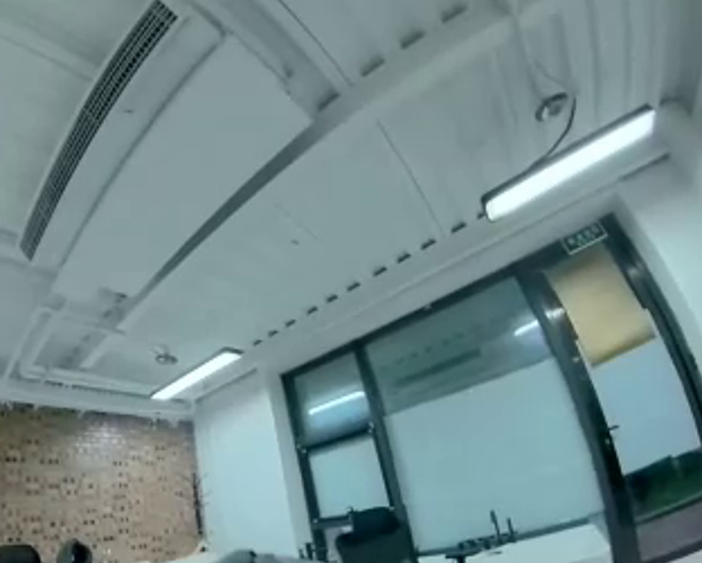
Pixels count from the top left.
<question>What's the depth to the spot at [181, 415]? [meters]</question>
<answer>3.74 m</answer>
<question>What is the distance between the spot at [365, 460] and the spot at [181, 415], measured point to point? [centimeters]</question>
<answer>247 cm</answer>
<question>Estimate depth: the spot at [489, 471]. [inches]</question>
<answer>102 in</answer>
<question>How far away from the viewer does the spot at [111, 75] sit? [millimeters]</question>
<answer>1029 mm</answer>
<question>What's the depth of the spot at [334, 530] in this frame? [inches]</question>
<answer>111 in</answer>
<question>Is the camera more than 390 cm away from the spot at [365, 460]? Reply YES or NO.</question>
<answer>NO</answer>
